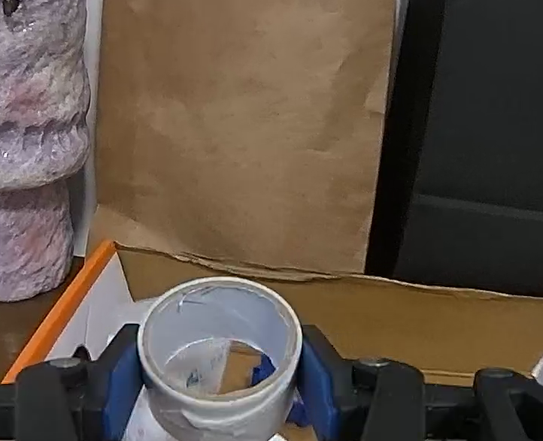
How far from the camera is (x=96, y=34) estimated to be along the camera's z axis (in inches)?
15.54

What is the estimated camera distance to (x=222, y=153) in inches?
14.77

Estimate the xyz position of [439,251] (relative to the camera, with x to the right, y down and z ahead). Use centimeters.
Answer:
(10.8, 2.0, 35.1)

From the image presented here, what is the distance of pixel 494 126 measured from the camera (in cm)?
32.3

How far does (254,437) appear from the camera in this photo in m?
0.13

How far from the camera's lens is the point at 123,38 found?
1.220ft

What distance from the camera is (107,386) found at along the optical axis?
10.7cm

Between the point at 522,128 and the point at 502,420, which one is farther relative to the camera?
the point at 522,128

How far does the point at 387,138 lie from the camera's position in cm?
40.0

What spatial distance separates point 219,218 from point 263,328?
9.73 inches

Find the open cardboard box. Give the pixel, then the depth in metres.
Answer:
(450, 299), 0.354 metres

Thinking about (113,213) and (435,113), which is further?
(113,213)

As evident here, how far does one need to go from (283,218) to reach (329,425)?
0.28 meters

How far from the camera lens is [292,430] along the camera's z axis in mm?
311

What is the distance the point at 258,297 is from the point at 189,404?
3.4cm

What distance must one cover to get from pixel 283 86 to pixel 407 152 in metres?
0.09

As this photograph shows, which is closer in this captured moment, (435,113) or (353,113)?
(435,113)

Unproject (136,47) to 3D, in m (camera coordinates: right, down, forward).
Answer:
(-0.093, -0.121, 0.372)
